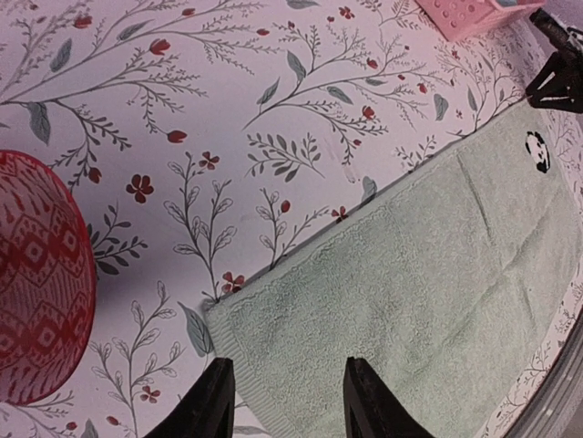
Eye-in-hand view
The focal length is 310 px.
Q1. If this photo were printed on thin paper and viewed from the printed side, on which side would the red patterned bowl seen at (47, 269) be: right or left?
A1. Left

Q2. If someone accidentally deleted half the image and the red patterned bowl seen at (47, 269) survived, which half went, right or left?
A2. Right

